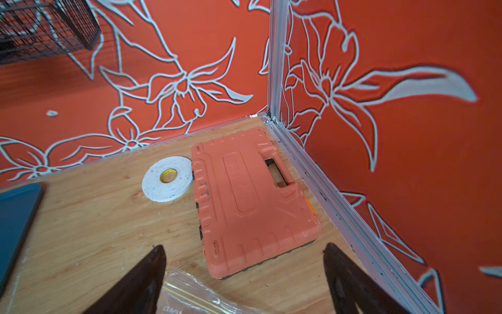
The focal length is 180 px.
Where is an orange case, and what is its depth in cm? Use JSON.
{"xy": [258, 219], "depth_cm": 29.1}
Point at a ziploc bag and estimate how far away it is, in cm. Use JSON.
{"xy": [185, 297], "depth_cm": 27.3}
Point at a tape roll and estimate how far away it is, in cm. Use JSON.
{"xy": [161, 192], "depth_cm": 39.8}
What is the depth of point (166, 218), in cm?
36.4
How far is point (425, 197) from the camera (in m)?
0.246
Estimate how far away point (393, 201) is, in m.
0.293
